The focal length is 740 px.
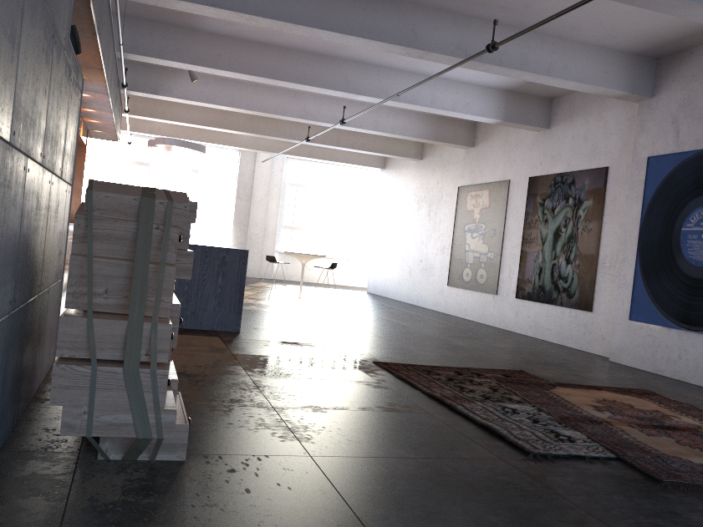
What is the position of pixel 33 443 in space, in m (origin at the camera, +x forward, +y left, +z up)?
(3.57, 1.50, -0.85)

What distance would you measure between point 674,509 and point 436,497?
1.19 meters

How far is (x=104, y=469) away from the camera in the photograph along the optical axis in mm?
3274

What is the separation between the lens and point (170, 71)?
13.4m

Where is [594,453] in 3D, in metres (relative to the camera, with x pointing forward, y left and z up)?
(4.37, -1.46, -1.14)

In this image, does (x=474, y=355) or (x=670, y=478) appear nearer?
(x=670, y=478)

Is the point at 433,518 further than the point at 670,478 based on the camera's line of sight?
No

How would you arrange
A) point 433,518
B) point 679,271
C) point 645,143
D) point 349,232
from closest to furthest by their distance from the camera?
point 433,518, point 679,271, point 645,143, point 349,232

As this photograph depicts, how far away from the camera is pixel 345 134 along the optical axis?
17.3 m

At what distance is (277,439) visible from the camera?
4.06 m

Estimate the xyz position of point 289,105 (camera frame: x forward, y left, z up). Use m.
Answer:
(13.97, 1.16, 2.96)

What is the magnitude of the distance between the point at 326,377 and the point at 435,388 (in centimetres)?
91

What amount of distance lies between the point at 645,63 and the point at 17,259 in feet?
27.5

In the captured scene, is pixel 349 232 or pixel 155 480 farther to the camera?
pixel 349 232

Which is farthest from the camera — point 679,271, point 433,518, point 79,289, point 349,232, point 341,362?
point 349,232

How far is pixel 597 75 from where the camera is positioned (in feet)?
30.1

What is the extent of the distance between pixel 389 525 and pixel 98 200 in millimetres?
1938

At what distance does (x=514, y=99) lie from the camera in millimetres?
12044

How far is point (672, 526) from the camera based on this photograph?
323cm

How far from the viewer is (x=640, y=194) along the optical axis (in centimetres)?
944

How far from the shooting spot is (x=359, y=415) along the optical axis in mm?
4863

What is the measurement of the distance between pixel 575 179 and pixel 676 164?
2.54 metres

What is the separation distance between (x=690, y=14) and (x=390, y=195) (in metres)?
13.5
